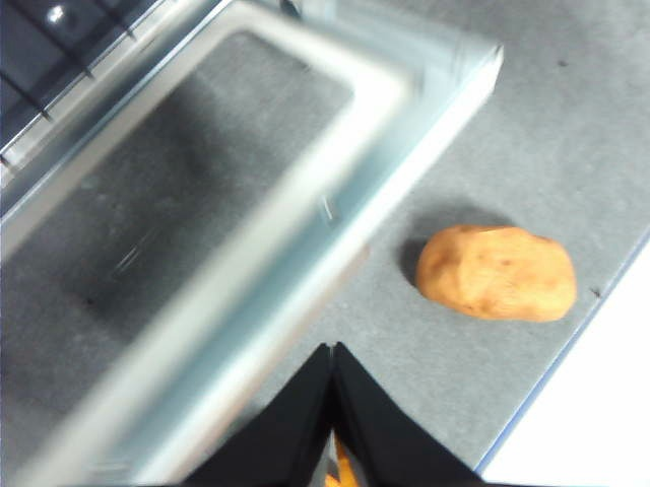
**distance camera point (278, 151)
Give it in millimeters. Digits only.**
293

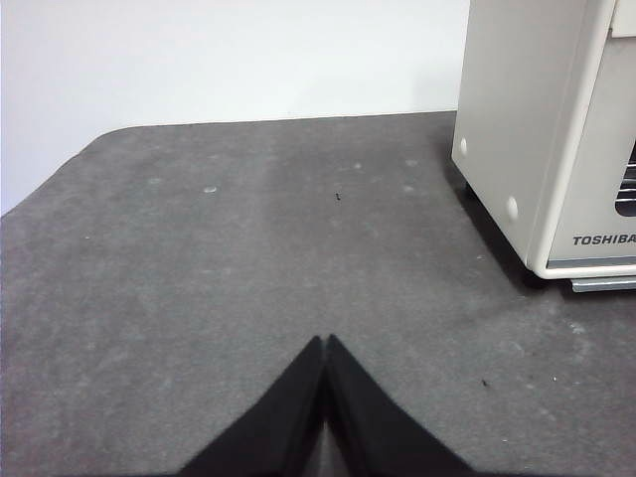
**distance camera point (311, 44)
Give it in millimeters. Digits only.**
633

